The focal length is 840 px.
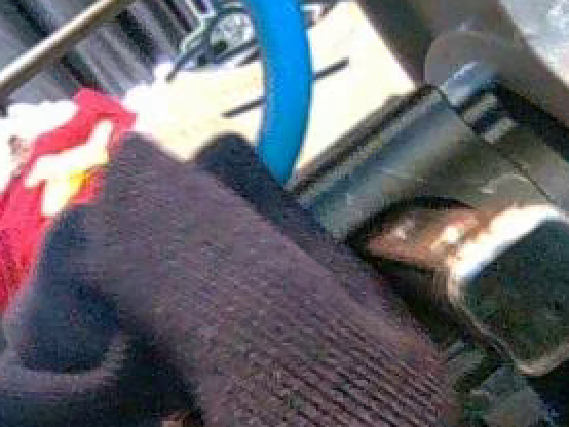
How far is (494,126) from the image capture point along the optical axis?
11.6 centimetres

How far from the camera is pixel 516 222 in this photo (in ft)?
0.296

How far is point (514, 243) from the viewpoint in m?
0.090

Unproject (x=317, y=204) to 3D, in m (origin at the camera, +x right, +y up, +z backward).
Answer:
(0.004, 0.001, -0.109)

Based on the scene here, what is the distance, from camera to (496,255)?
3.55 inches

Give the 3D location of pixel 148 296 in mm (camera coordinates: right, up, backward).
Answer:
(-14, -9, -87)

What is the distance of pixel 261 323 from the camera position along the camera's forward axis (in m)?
0.077

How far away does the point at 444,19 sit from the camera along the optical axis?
0.128 m

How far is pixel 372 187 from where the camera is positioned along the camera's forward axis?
109 mm

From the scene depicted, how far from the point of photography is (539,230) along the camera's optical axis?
0.090 metres

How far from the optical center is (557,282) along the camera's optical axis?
0.092 metres
